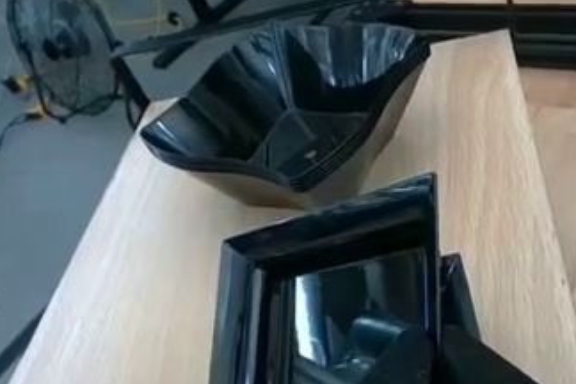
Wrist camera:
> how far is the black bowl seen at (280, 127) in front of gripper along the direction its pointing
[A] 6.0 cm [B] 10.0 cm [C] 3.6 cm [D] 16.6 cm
D
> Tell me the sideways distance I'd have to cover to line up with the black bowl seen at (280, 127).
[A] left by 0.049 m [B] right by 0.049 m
A
